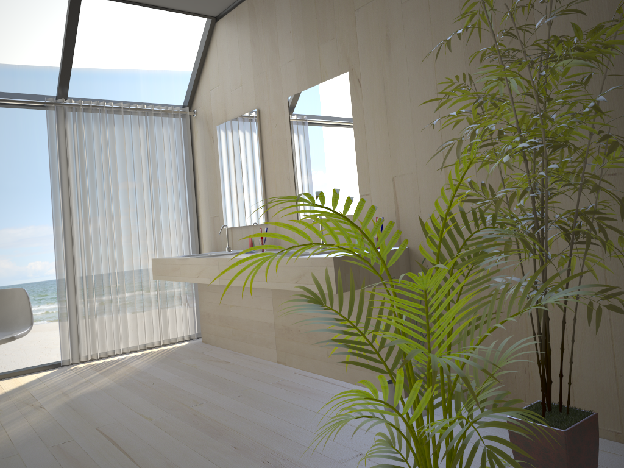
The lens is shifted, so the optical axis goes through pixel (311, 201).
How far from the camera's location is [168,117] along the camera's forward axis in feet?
15.9

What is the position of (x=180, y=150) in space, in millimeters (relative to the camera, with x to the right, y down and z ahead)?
(-1185, -456, 4844)

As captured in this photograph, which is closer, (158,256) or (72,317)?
(72,317)

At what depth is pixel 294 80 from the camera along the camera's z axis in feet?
12.1

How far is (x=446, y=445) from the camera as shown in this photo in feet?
4.11

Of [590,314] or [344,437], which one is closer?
[590,314]

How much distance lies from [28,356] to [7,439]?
466 inches

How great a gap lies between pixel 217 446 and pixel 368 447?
0.67 m

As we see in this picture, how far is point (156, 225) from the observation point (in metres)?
4.69

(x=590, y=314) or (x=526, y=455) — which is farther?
(x=590, y=314)

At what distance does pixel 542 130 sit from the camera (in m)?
1.60

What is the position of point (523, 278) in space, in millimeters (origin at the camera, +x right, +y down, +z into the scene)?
(512, 187, 1309)

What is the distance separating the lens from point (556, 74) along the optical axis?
61.7 inches

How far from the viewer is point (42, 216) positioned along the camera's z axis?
13.4 metres

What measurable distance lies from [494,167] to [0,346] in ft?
46.4

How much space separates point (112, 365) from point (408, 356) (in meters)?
3.67

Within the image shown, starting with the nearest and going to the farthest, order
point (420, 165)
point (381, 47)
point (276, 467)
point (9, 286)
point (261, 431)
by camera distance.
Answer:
1. point (276, 467)
2. point (261, 431)
3. point (420, 165)
4. point (381, 47)
5. point (9, 286)

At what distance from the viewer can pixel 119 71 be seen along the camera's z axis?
14363 mm

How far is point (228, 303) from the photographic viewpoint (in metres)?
4.30

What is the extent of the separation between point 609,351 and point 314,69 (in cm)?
233

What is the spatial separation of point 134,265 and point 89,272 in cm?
36

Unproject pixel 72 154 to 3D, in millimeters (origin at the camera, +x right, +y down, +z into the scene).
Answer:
(-1899, -374, 4282)

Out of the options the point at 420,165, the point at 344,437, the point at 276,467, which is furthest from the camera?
the point at 420,165
